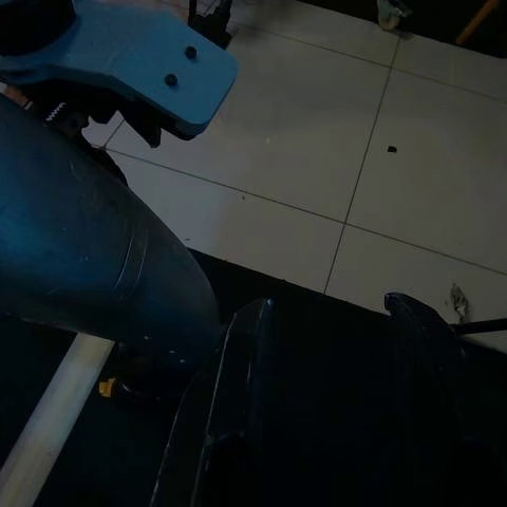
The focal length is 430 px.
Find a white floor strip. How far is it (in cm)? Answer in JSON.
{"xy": [29, 464], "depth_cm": 65.9}
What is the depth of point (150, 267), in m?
0.249
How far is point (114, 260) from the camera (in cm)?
22.0
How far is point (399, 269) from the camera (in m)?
0.920
